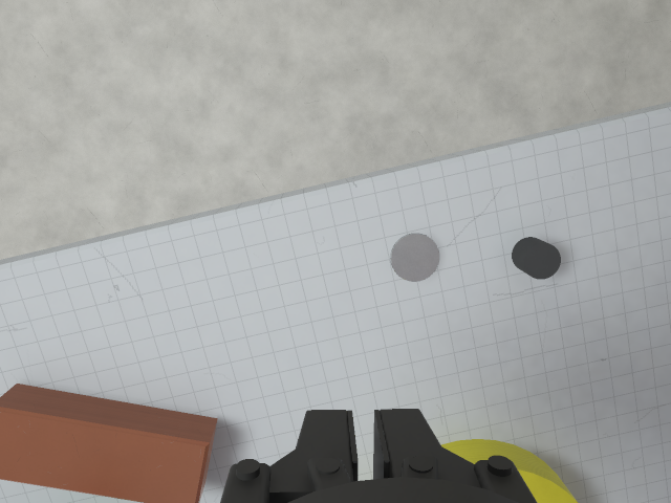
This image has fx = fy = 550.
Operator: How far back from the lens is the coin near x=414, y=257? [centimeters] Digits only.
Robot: 25.3
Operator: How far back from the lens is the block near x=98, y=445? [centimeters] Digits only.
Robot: 24.0
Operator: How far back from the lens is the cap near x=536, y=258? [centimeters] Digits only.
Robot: 24.2
